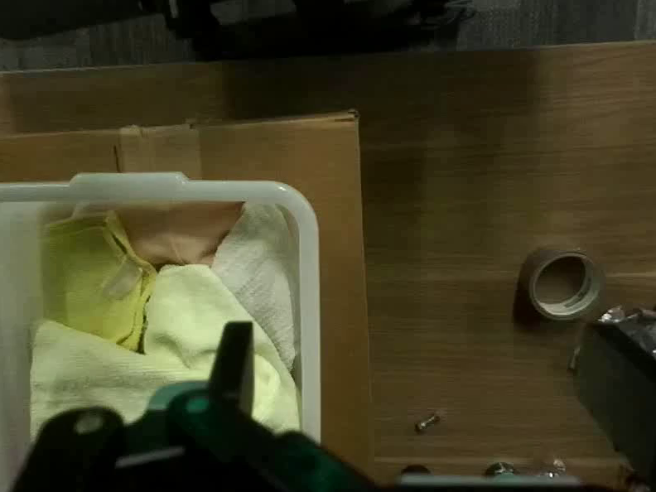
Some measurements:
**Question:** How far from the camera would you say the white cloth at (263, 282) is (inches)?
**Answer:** It's 18.2 in away.

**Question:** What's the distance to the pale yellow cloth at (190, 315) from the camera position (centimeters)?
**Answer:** It's 43.7 cm away.

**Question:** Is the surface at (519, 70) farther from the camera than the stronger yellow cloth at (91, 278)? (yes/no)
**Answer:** Yes.

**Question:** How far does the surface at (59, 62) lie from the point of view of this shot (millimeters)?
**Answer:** Its depth is about 1447 mm.

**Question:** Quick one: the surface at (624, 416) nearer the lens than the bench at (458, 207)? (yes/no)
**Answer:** Yes.

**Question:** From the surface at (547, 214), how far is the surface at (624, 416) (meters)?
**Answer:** 0.675 m or so.

